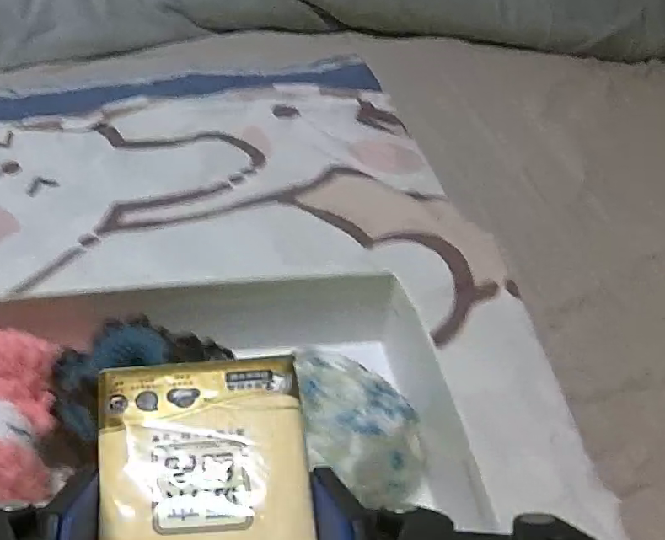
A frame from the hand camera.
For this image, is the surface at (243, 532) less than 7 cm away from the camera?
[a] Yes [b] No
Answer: [b]
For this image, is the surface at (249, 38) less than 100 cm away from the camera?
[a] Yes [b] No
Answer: [a]
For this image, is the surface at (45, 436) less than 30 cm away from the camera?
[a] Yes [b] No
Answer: [a]
